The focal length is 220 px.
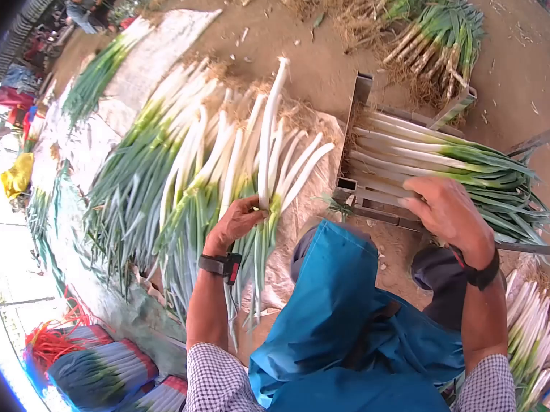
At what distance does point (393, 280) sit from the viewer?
69.7cm

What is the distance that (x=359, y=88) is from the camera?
0.494 metres

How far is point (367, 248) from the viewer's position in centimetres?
30.5

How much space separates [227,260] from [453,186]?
422 millimetres

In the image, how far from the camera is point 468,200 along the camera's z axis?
0.680ft

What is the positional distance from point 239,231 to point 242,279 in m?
0.378

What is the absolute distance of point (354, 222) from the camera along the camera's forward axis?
74.1 centimetres

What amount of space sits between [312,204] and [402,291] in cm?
48.0

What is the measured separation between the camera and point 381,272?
708 millimetres

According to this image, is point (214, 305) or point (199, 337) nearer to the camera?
point (199, 337)

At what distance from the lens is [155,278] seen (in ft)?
2.794

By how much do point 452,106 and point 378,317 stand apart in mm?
540

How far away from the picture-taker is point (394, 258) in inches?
27.61

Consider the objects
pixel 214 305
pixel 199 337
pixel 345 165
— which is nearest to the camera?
pixel 199 337

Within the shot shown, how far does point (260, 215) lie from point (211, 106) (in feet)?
1.831

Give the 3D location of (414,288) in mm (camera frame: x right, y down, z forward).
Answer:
(514, 314, 671)

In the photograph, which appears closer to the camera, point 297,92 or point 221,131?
point 221,131

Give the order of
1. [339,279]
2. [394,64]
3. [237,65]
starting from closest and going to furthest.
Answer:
1. [339,279]
2. [394,64]
3. [237,65]

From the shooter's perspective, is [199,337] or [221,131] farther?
[221,131]

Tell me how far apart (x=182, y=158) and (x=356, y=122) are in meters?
0.561

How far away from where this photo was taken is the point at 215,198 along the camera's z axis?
71.8 cm

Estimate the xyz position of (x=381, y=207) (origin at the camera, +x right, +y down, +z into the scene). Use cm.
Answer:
(37.6, 0.5, 72.2)

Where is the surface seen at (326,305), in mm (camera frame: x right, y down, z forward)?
(75, 151, 307)
